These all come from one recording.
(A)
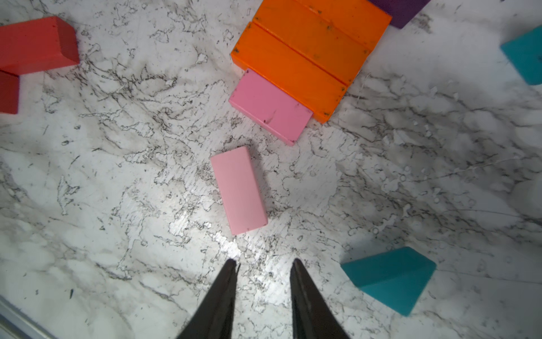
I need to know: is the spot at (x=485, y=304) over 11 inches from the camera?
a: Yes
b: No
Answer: b
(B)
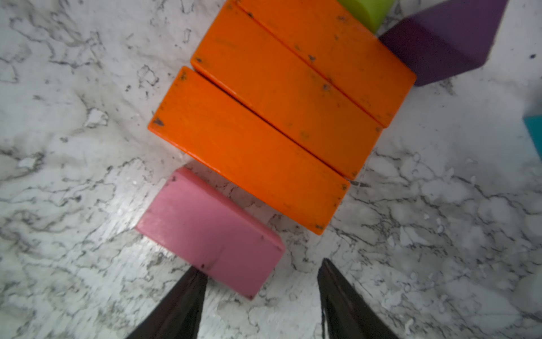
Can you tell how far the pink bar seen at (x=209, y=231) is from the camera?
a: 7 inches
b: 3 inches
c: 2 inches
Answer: b
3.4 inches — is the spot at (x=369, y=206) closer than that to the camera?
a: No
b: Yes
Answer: a
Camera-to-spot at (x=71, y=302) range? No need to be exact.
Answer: 4 inches
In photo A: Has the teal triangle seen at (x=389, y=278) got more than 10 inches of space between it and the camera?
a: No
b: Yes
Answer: a
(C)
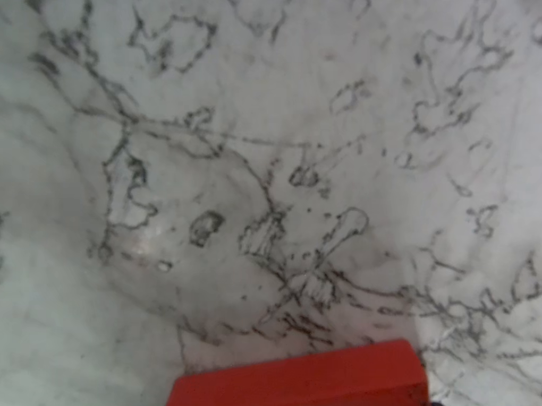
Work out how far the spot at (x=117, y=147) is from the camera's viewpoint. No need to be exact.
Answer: 3 inches
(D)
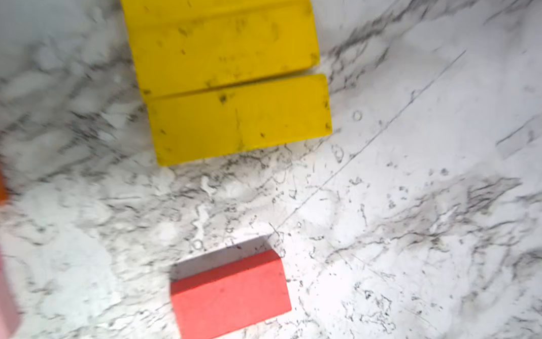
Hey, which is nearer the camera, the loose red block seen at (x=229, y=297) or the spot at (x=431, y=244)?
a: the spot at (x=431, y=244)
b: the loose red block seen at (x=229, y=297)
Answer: b
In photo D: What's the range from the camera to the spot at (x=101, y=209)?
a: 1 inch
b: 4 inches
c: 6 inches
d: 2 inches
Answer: c
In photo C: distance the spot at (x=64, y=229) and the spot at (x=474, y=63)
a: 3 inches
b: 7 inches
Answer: a
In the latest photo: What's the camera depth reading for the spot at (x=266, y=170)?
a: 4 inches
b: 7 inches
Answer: b
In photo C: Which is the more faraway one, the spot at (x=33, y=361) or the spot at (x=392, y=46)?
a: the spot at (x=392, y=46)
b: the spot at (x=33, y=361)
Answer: b
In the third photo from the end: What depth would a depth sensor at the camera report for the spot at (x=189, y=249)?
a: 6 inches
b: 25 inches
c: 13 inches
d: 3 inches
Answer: d
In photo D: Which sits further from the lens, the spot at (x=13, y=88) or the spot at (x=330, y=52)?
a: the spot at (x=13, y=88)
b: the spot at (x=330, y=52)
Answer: b
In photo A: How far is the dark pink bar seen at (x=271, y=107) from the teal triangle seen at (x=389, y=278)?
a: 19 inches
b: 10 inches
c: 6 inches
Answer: c
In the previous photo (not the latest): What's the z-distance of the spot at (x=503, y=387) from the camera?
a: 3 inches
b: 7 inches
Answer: a
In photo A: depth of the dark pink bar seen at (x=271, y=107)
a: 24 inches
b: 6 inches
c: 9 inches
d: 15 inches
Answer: b
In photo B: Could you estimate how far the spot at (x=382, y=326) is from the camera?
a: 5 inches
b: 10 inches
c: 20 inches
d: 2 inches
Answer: d
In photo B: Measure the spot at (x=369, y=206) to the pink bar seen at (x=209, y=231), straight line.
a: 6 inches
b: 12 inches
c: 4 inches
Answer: c
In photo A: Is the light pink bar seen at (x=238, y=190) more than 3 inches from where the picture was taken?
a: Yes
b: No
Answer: a
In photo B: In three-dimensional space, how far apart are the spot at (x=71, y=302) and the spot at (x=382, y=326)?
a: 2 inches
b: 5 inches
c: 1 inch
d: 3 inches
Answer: b
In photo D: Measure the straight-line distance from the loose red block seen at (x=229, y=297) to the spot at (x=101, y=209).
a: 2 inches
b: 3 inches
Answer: b
